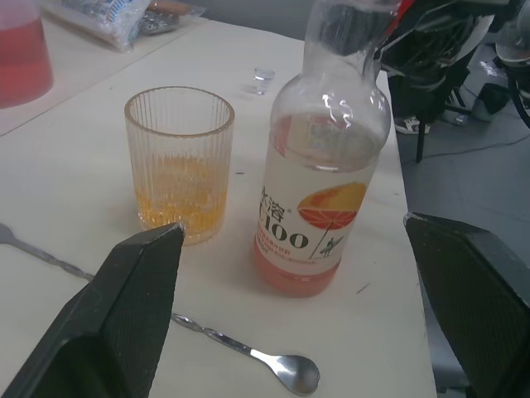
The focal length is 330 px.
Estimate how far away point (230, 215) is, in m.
0.273
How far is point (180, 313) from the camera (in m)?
0.201
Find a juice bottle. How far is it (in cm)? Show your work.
Position in the image: (330, 116)
Edge pixels: (269, 138), (378, 152)
Size in the image = √((378 − 269)² + (152 − 138)²) = 110 px
Physical size ≈ 5.8 cm
Depth = focal length × physical size / size in the image = 330 × 5.8 / 110 = 17.4 cm
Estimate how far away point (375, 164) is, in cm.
17.9
